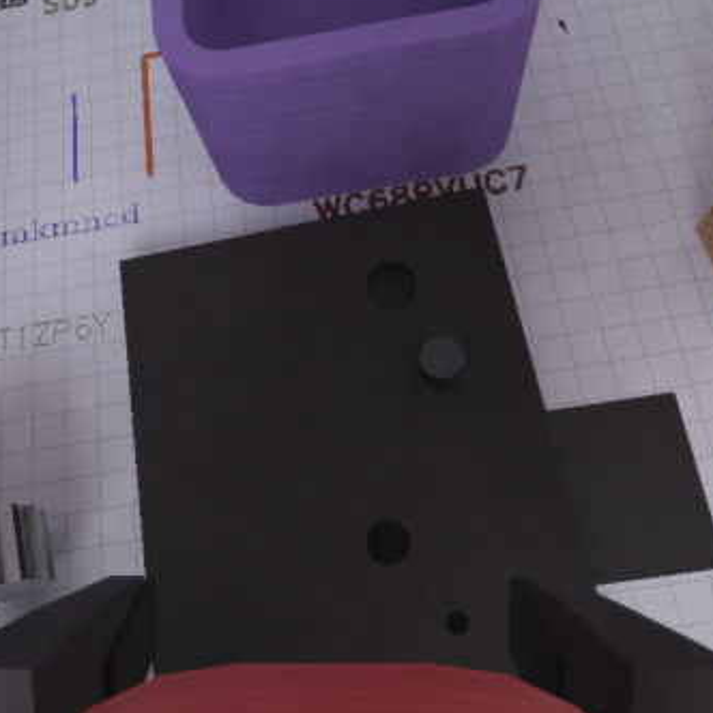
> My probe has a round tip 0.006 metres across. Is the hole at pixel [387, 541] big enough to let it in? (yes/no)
Yes
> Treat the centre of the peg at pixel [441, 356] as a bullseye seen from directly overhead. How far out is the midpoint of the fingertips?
About 0.064 metres
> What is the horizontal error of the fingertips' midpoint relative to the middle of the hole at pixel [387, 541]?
About 0.018 metres
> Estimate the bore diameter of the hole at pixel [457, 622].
About 0.006 metres
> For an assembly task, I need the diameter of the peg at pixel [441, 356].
About 0.011 metres
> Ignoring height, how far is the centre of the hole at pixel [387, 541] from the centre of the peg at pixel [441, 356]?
About 0.047 metres
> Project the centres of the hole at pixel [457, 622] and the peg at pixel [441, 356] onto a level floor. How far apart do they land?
About 0.062 metres
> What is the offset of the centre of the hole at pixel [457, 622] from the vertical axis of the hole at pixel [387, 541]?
About 0.024 metres
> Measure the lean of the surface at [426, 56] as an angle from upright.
About 0 deg
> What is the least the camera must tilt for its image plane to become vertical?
About 73 deg
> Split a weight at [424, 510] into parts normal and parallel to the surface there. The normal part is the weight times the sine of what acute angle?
About 90 deg
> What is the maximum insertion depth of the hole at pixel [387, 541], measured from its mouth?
About 0.007 metres
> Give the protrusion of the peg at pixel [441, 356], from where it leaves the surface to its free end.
About 0.011 metres
